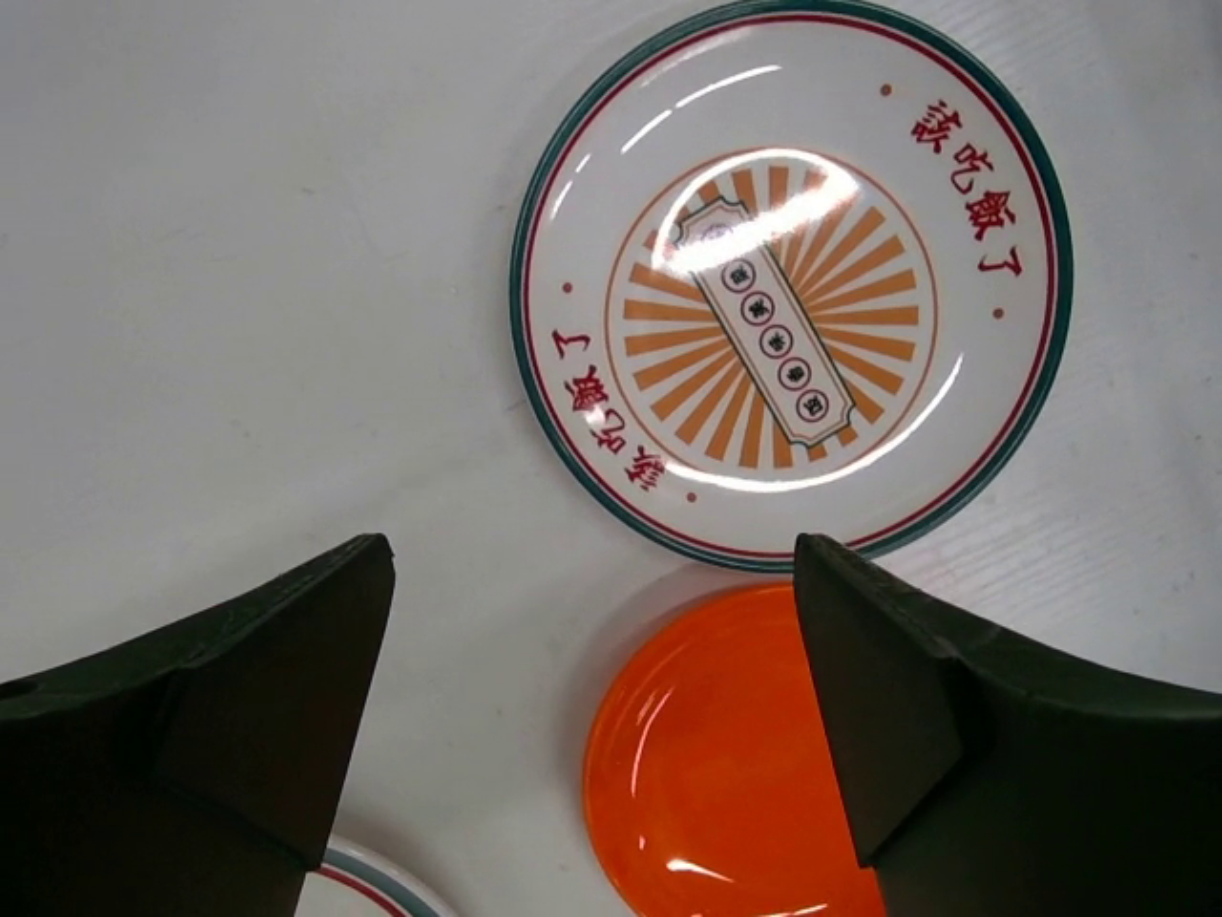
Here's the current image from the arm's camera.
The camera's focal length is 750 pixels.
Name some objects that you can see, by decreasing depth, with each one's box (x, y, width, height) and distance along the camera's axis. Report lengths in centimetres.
- orange plate: [584, 585, 302, 332]; 27.6 cm
- white plate: [510, 0, 561, 571]; 24.7 cm

